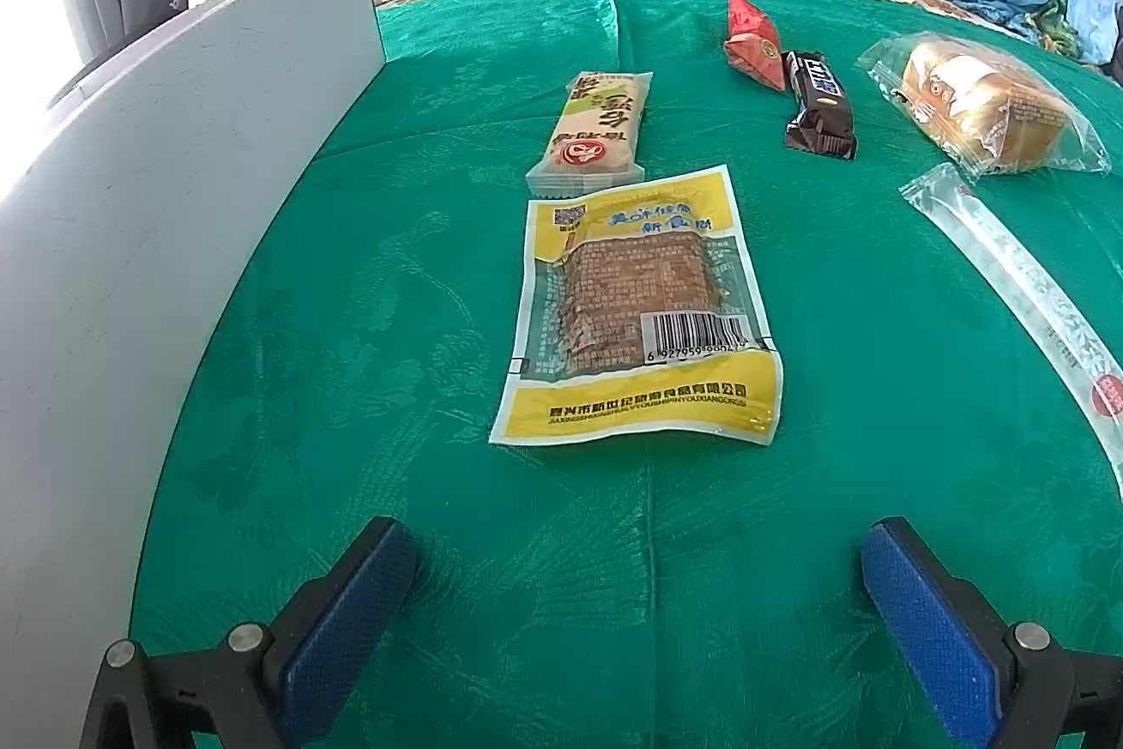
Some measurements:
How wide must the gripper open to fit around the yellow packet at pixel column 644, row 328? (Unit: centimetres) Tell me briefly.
roughly 6.7 cm

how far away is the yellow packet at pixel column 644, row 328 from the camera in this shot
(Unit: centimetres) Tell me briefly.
Roughly 13.6 cm.

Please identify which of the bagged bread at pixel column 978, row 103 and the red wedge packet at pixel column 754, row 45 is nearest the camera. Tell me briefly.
The bagged bread sits closer.

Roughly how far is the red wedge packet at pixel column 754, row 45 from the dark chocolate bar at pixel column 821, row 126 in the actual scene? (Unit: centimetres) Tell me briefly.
Just about 7.5 cm.

